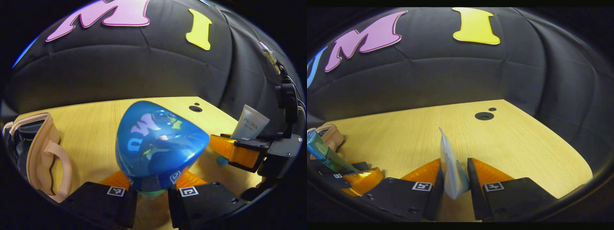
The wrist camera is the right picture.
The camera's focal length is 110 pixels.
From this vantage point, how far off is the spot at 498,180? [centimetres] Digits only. 7.6
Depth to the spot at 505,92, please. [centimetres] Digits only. 46.3
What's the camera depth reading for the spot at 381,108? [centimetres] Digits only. 39.8
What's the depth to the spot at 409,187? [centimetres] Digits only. 5.5
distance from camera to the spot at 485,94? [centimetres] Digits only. 45.9
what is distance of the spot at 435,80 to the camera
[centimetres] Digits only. 37.7
